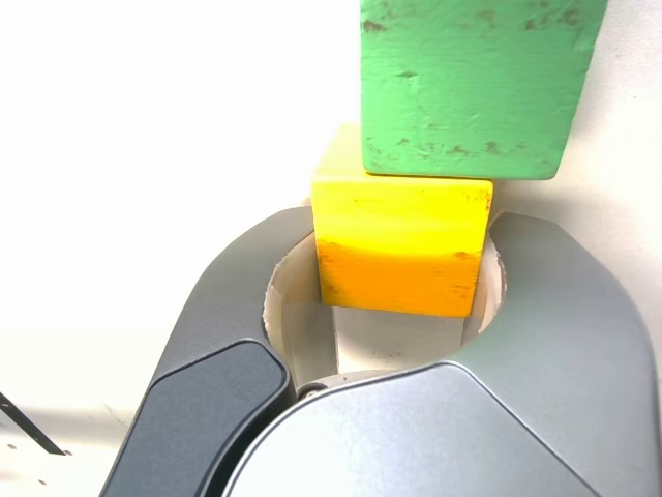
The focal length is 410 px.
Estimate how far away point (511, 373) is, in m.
0.061
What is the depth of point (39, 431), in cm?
31.9
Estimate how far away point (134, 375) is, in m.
0.238
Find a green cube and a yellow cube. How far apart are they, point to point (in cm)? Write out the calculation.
Green cube: pixel (471, 89), depth ≈ 7.6 cm
Yellow cube: pixel (398, 249), depth ≈ 9.5 cm
Gap across the image ≈ 3.2 cm
Depth gap = 9.5 - 7.6 = 1.9 cm
Total distance = sqrt(gap across the image^2 + depth gap^2) = sqrt(3.2^2 + 1.9^2) = 3.7 cm
